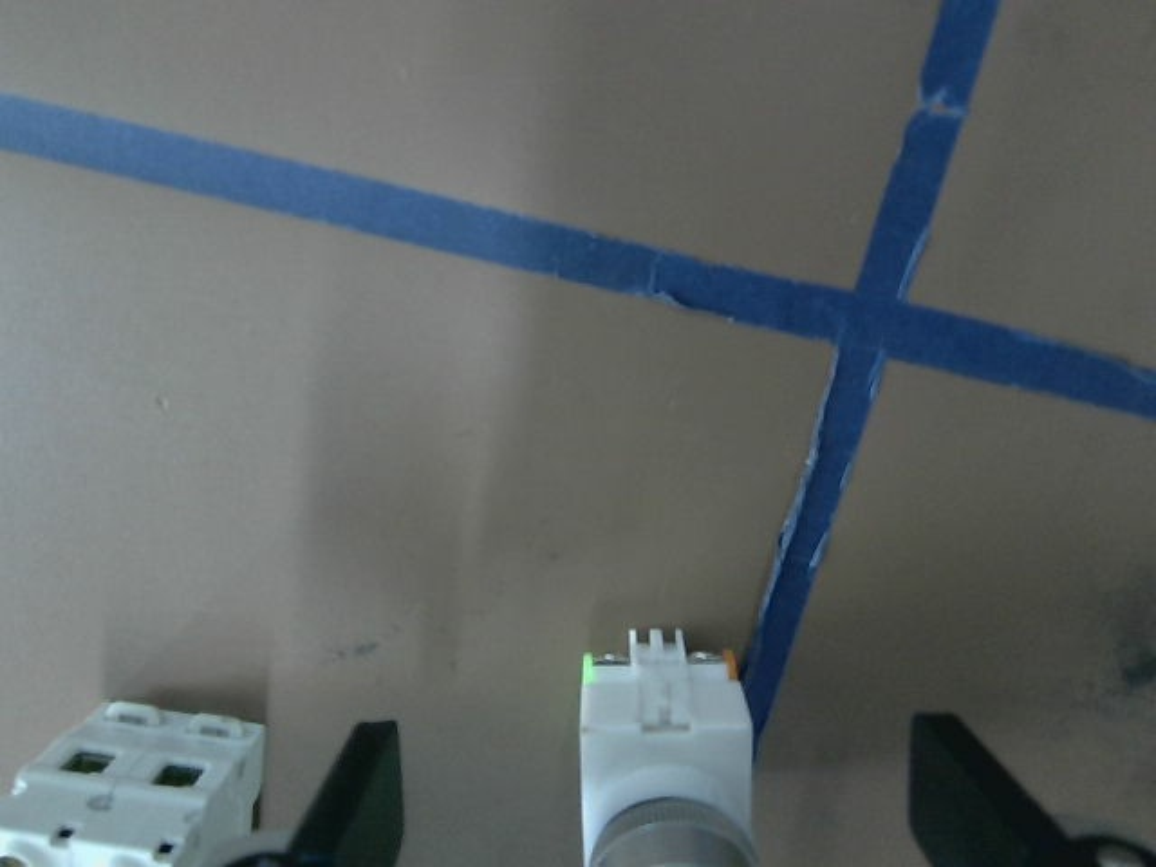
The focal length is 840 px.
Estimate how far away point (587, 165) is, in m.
0.15
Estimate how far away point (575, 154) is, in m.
0.15
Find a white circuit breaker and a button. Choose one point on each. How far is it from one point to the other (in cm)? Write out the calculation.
White circuit breaker: pixel (127, 783), depth ≈ 15.6 cm
Button: pixel (663, 732), depth ≈ 14.3 cm
Difference in the image plane ≈ 10.1 cm
Depth difference = 15.6 - 14.3 = 1.3 cm
Straight-line distance = √(difference in the image plane² + depth difference²) = √(10.1² + 1.3²) = 10.2 cm
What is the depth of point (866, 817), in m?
0.19
